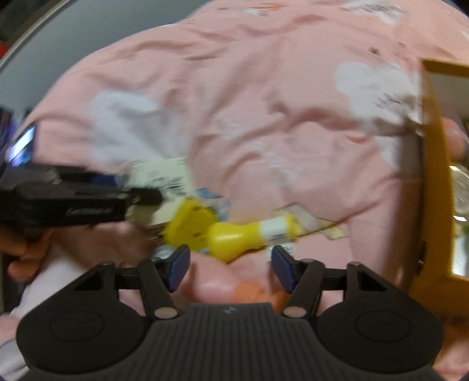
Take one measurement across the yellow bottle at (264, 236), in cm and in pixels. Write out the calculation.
Physical size ≈ 8.9 cm
Opposite edges: (208, 243), (301, 233)
Size in the image = √((301 − 208)² + (243 − 233)²) = 94 px
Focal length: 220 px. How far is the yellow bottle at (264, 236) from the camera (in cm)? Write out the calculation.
Distance from the camera = focal length × physical size / size in the image = 220 × 8.9 / 94 = 20.8 cm
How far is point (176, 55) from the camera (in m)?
0.273
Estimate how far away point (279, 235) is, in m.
0.194
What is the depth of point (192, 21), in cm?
37.1
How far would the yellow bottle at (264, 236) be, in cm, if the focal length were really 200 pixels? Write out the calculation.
Distance from the camera = focal length × physical size / size in the image = 200 × 8.9 / 94 = 18.9 cm
